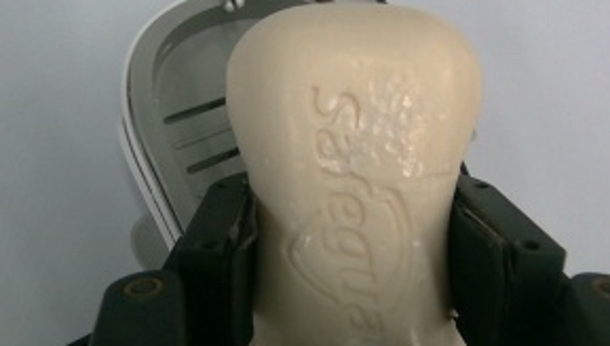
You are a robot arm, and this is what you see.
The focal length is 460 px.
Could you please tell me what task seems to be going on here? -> The gripper seems to be picking up or placing a bar of soap at a soap dish.
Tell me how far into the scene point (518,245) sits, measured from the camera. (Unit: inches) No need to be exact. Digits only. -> 3
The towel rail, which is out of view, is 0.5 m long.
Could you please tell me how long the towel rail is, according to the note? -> The towel rail is 0.5 m long.
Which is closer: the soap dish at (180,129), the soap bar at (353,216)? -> soap bar
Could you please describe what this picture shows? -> A cream bar of soap with raised lettering sits between two dark gripper jaws, with a grey slotted soap dish behind it on a pale surface.
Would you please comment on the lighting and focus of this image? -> Soft, even lighting; slightly soft focus.
